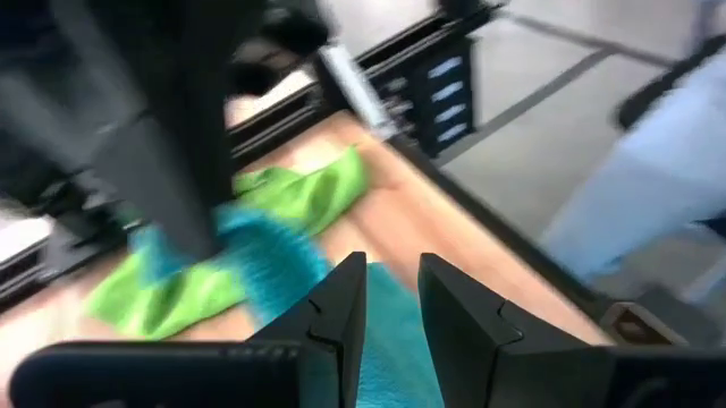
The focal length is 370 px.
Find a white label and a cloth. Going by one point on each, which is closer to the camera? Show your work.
White label: at (452, 62), depth: about 52.9 cm
Cloth: at (150, 299), depth: about 36.9 cm
Comparison: 36.9 < 52.9
Closer: cloth
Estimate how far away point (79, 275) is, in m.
0.44
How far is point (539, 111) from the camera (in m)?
1.56
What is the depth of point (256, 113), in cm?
51.4
